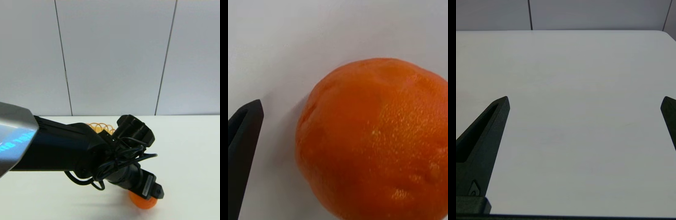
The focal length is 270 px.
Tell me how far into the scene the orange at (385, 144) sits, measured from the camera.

8.5 centimeters

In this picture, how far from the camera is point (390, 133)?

8.5 centimeters

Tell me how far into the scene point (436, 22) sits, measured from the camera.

16.4 centimeters

